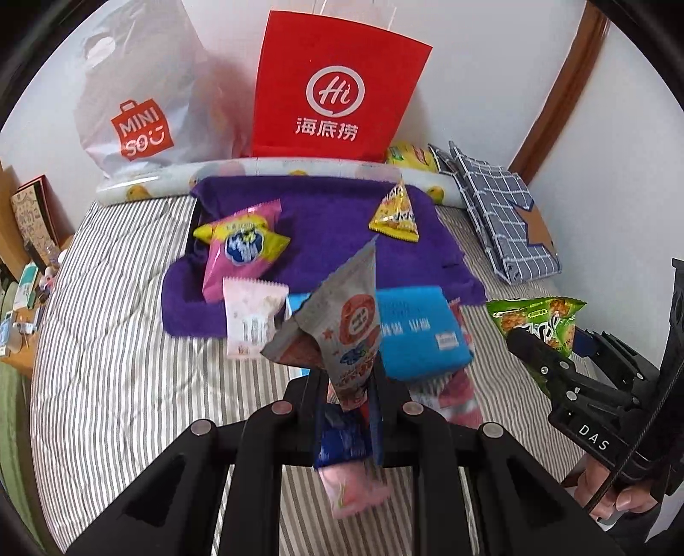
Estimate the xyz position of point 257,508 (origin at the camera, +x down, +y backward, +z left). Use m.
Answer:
(0.045, -0.038, 0.018)

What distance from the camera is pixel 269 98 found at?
28.7 cm

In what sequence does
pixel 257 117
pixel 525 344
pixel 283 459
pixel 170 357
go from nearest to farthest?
pixel 283 459
pixel 525 344
pixel 170 357
pixel 257 117

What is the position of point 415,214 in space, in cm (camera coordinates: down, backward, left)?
(-12.0, -39.3, -10.7)

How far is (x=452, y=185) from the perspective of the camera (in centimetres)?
44.7

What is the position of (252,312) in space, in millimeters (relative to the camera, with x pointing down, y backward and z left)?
(17, -200, 76)

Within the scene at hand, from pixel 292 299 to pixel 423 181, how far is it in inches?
13.38

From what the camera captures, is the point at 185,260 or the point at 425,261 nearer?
the point at 185,260

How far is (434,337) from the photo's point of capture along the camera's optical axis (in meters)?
0.218

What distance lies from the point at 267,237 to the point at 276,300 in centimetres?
7.3

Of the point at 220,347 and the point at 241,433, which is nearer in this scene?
the point at 241,433

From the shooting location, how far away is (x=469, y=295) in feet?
1.055

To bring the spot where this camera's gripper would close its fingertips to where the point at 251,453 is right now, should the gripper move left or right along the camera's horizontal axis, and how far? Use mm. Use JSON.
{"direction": "left", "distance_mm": 24}

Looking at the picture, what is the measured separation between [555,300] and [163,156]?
47.4 cm

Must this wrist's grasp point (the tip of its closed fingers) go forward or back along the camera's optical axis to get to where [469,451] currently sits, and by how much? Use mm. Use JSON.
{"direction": "back", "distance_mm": 71}

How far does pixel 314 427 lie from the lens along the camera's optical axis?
7.0 centimetres

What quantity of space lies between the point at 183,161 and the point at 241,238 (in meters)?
0.208

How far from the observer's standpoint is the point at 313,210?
355mm

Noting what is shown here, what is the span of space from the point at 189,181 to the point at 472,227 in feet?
1.626

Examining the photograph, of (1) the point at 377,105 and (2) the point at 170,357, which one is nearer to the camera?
(2) the point at 170,357

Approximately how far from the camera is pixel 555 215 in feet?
1.723

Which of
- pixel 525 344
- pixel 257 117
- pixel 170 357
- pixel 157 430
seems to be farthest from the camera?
pixel 257 117

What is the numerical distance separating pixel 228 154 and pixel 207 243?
195mm

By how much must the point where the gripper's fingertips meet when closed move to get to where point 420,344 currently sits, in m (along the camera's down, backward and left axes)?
(0.009, -0.080, -0.061)

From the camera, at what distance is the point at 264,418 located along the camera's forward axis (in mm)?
68

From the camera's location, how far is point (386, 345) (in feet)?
0.661

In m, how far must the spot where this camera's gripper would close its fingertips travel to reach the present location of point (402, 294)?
0.122
